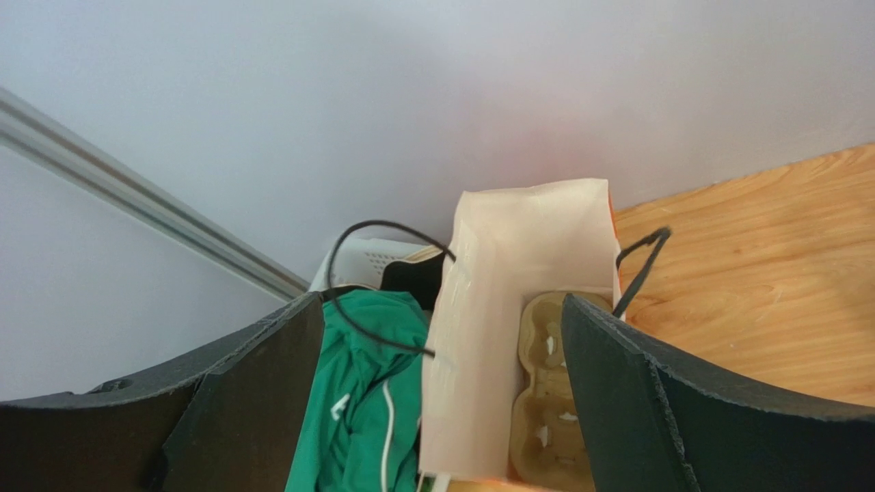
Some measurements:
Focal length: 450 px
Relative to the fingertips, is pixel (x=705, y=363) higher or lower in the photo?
lower
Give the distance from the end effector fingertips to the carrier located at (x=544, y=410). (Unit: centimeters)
37.0
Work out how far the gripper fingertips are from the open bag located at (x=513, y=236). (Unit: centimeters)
28.1
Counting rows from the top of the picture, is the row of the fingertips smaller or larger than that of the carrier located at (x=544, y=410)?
smaller
